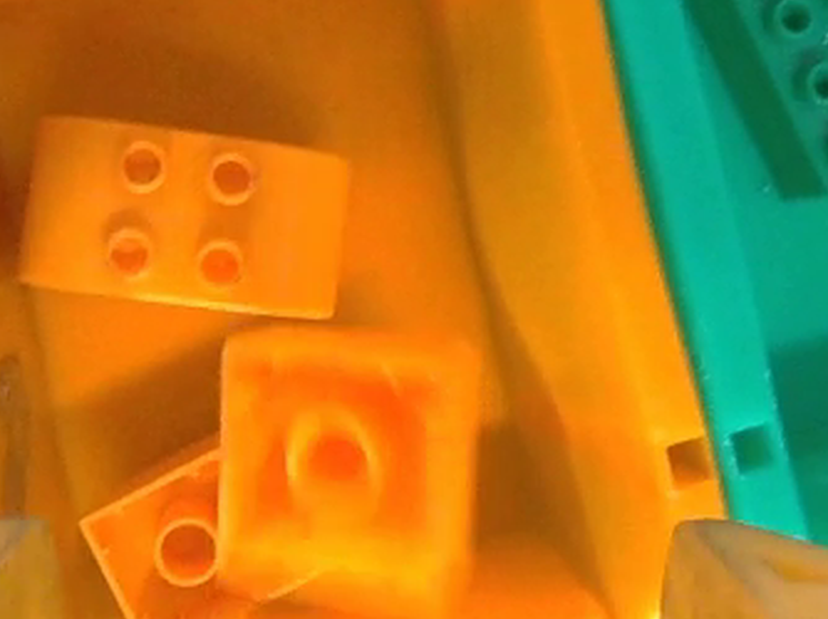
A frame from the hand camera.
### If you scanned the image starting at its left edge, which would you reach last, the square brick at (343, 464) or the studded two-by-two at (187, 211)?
the square brick

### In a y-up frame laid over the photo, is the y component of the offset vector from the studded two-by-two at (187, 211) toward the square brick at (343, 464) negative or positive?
negative

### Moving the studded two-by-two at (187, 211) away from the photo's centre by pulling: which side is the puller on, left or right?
left

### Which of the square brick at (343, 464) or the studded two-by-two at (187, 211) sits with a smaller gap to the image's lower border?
the square brick

